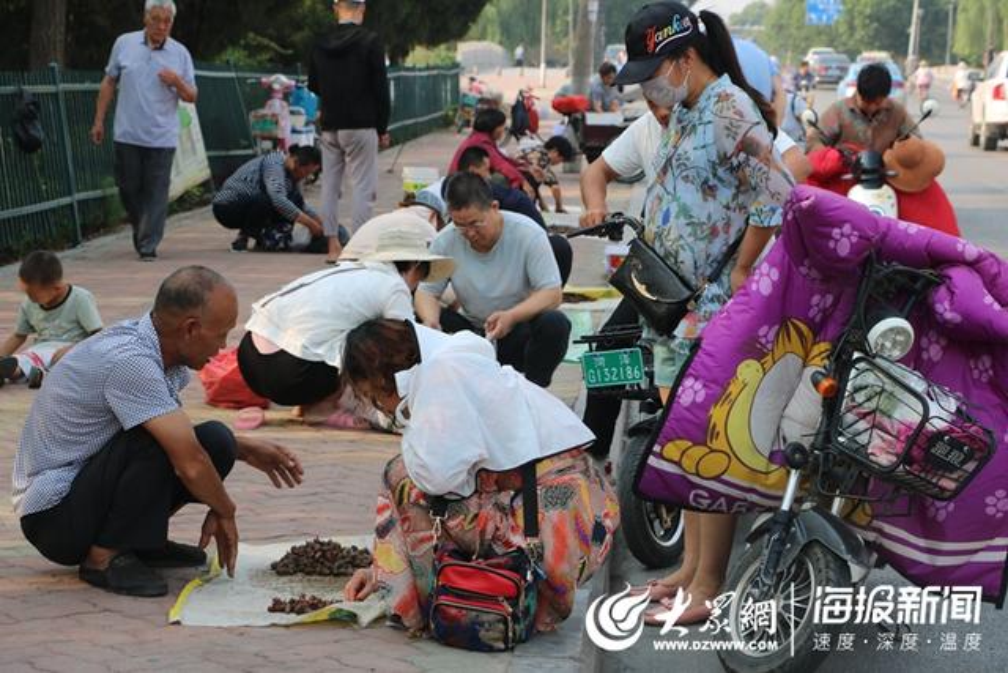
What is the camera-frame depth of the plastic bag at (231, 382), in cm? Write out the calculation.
Edge pixels: (226, 347), (262, 408)
Actual span parallel to the image plane ≈ 34.7 cm
Apparent span = sqrt((262 - 226)^2 + (408 - 347)^2) = 71 px
Focal length ≈ 1830 px
Depth = focal length * actual span / apparent span = 1830 * 34.7 / 71 = 894.4 cm
